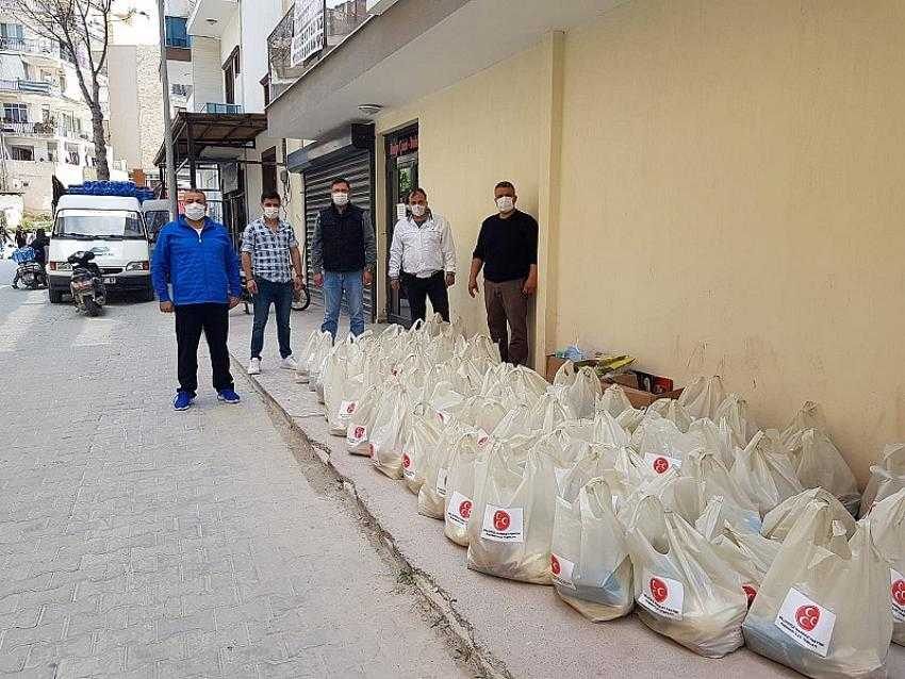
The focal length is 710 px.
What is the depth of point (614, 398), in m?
4.066
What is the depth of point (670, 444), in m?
3.396
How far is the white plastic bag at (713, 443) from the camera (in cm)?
336.3
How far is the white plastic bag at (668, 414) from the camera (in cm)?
376.0
